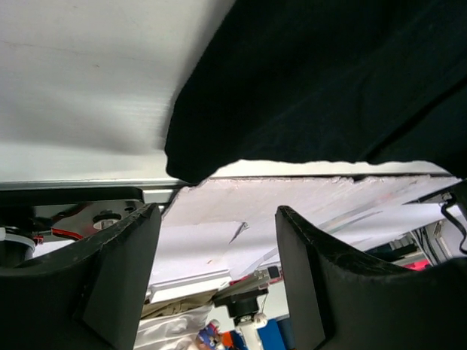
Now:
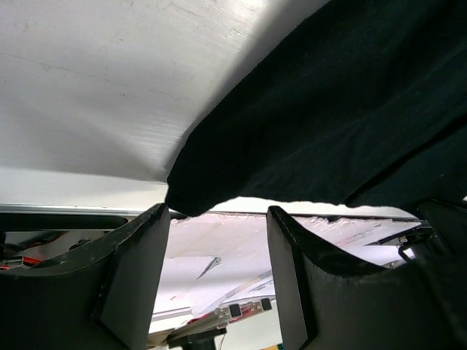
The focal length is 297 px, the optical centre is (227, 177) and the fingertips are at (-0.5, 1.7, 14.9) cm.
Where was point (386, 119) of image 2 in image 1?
[396, 62]
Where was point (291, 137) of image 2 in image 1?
[283, 93]
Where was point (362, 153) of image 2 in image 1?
[376, 104]
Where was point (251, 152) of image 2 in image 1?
[242, 113]
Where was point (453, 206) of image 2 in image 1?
out of view
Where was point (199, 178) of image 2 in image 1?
[194, 144]
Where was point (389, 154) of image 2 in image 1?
[409, 103]
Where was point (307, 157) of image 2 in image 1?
[310, 114]
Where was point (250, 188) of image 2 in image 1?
[253, 151]
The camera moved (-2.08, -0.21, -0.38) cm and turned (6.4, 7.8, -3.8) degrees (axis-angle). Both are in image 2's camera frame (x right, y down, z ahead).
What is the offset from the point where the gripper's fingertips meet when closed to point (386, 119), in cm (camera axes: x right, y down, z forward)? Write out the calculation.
Same point in image 1: (396, 62)
Lens distortion: small
With the camera's turn undone = (396, 62) rotated by (-6.4, -7.8, 3.8) degrees = (347, 114)
Parallax in x = 347 − 386 = -39 px
Pixels from centre = 347 − 227 = 120 px
Depth = (focal length × move right − pixels from centre × move ahead) ÷ parallax = (297 × (-2.08) − 120 × (-0.38)) ÷ (-39) = (-617.76 − (-45.6)) ÷ (-39) = -572.16 ÷ (-39) = 14.7 cm
Right of the camera = (x − centre x) × depth ÷ focal length = (386 − 227) × 14.7 ÷ 297 = 7.9 cm
Down from the camera = (y − centre y) × depth ÷ focal length = (119 − 177) × 14.7 ÷ 297 = -2.9 cm
Offset = (right, down, depth) − fingertips = (7.9, -2.9, 14.7) − (-0.5, 1.7, 14.9) = (8.4, -4.6, -0.2) cm
Between the fingers? no
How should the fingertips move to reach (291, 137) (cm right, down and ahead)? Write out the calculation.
Same point in image 1: (283, 93)
Lens distortion: small
With the camera's turn undone = (283, 93) rotated by (-6.4, -7.8, 3.8) degrees = (245, 131)
Parallax in x = 245 − 291 = -46 px
Pixels from centre = 245 − 227 = 18 px
Depth = (focal length × move right − pixels from centre × move ahead) ÷ parallax = (297 × (-2.08) − 18 × (-0.38)) ÷ (-46) = (-617.76 − (-6.84)) ÷ (-46) = -610.92 ÷ (-46) = 13.3 cm
Right of the camera = (x − centre x) × depth ÷ focal length = (291 − 227) × 13.3 ÷ 297 = 2.9 cm
Down from the camera = (y − centre y) × depth ÷ focal length = (137 − 177) × 13.3 ÷ 297 = -1.8 cm
Offset = (right, down, depth) − fingertips = (2.9, -1.8, 13.3) − (-0.5, 1.7, 14.9) = (3.4, -3.5, -1.6) cm
Between the fingers? no
